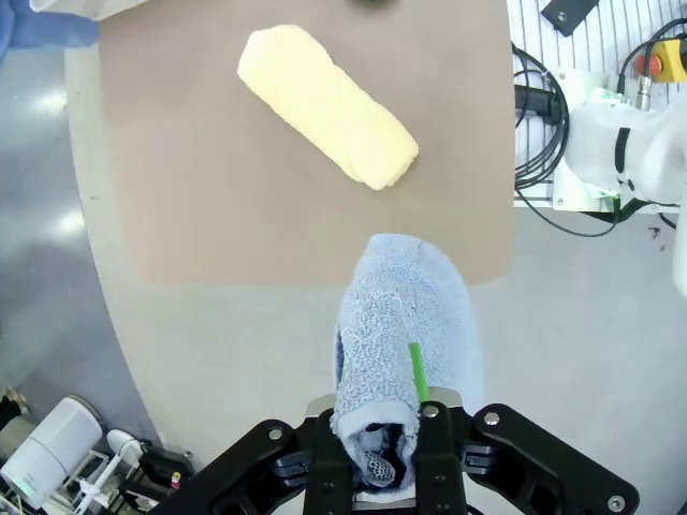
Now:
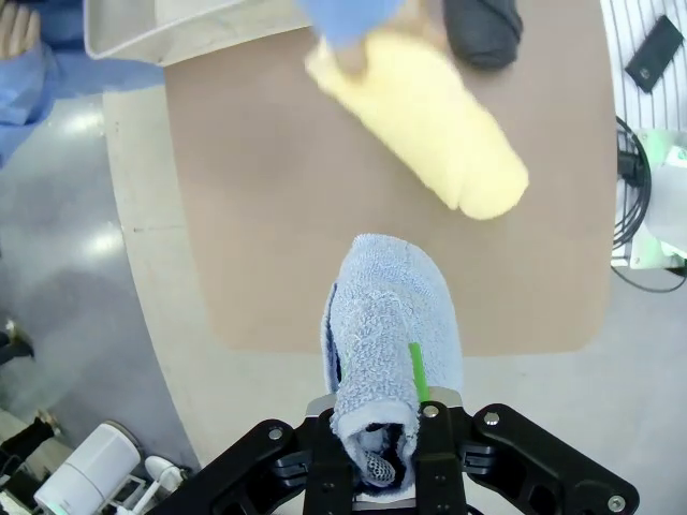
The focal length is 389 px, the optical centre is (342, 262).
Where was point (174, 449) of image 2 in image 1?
[133, 421]
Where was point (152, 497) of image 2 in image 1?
[115, 472]
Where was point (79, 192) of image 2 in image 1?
[42, 163]
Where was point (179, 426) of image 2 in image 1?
[137, 397]
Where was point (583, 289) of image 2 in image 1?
[486, 216]
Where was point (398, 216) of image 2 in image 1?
[292, 142]
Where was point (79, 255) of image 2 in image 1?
[41, 227]
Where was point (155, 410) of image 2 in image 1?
[114, 381]
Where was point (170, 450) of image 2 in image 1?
[130, 422]
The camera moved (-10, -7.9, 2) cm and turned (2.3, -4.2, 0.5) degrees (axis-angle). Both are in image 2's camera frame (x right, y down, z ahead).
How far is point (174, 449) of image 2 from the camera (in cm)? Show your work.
Match in image 1: (133, 421)
Lens distortion: too large to triangulate
Depth ≈ 219.8 cm
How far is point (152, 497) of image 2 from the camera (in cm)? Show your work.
Match in image 1: (115, 472)
Lens distortion: too large to triangulate
Depth ≈ 203.6 cm
